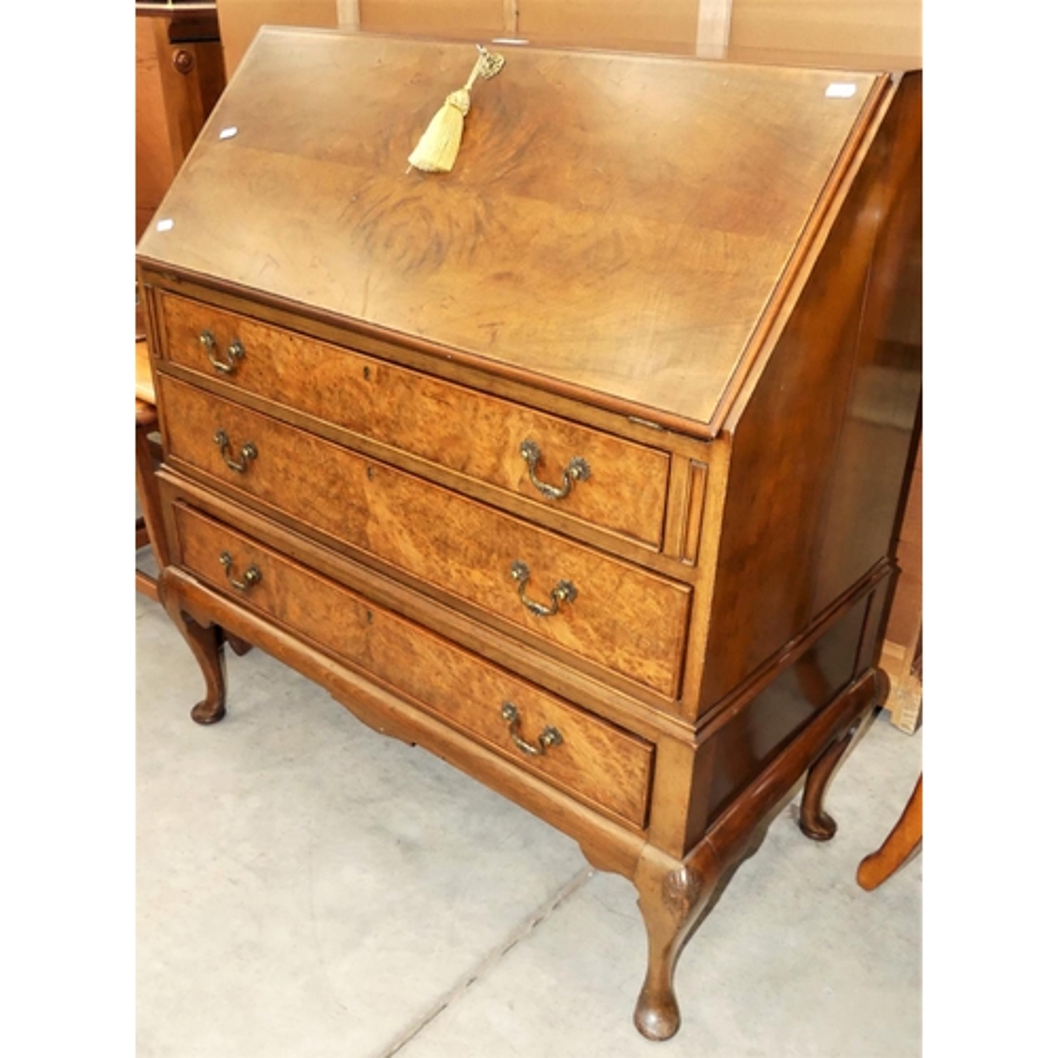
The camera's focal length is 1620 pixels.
Estimate the distance from the camera to the bureau side panel. Use meters. Just the number.
1.93

How far off is the long drawer at x=439, y=538 from whoever took this picture (meters)? Just the number.
2.09

Let me know the depth of the cabriole leg at x=665, y=938. Use meters. Just the number.
2.07

Looking at this photo, is the surface at x=566, y=504 farther from the camera than the surface at x=312, y=629?
No.

